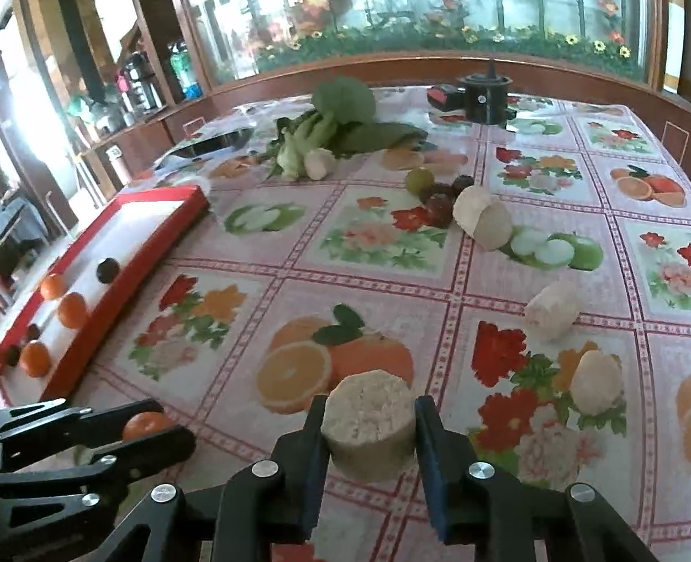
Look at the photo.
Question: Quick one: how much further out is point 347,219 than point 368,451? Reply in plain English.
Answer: Point 347,219 is farther by 7.2 inches.

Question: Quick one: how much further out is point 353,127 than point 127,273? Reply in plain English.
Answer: Point 353,127 is farther by 5.3 inches.

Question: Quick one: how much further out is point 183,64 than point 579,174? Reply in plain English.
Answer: Point 183,64 is farther by 35.1 inches.

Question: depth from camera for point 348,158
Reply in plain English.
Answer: Roughly 14.0 inches.

